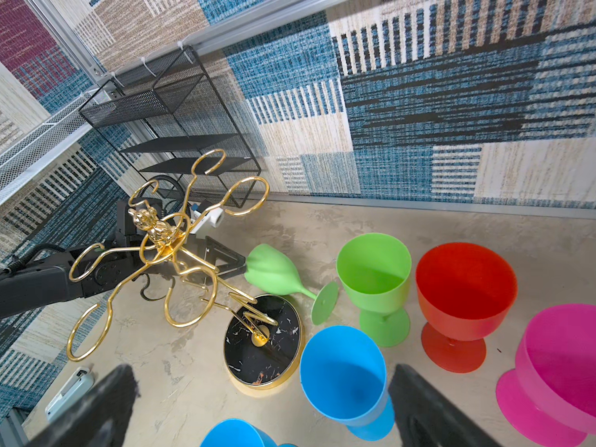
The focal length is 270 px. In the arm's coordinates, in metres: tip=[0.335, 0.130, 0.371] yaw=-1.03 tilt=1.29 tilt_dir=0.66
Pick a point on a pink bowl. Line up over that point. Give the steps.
Pink bowl: pixel (576, 374)
Going straight down, the gripper lands: below the image
Gap right in the image ≈ 0.208 m
Gap up in the image ≈ 0.053 m
Image right, in the arm's axes = (cos(yaw), sin(yaw)) = (cos(-1.03), sin(-1.03)) = (0.515, -0.857)
Image up, in the arm's axes = (-sin(yaw), cos(yaw)) = (0.857, 0.515)
Move = gap right · image right + gap up · image up = 0.208 · (0.515, -0.857) + 0.053 · (0.857, 0.515) = (0.153, -0.151) m
Target = tip + move = (0.335, 0.130) + (0.153, -0.151) = (0.488, -0.021) m
Distance to move = √(0.153² + (-0.151)²) = 0.215 m
Lined up already (within 0.02 m)? 0.215 ≥ 0.02, so no
